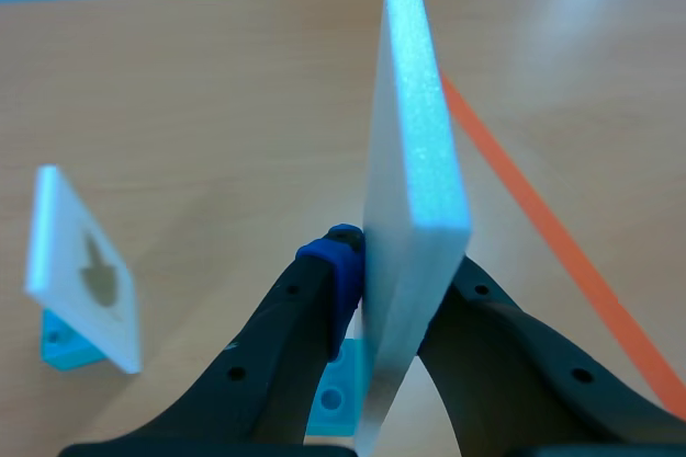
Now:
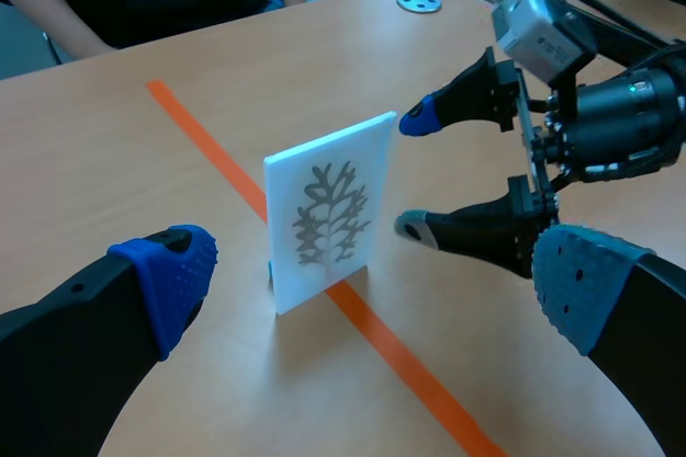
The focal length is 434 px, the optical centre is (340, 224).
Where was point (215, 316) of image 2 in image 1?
hidden
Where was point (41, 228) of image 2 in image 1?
[268, 157]
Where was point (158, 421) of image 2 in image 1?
out of view
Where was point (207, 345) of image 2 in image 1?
hidden
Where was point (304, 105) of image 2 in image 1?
[580, 91]
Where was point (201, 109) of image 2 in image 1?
[454, 65]
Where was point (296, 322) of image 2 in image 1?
hidden
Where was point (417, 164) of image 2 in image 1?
out of view
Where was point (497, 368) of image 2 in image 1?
out of view
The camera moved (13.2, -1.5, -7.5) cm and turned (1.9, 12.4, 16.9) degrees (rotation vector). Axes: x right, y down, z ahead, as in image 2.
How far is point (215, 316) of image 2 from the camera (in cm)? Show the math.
Match in image 1: hidden, so can't triangulate
Depth ~ 33.0 cm
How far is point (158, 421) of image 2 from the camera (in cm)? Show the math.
Match in image 1: out of view, so can't triangulate
Depth ~ 28.0 cm
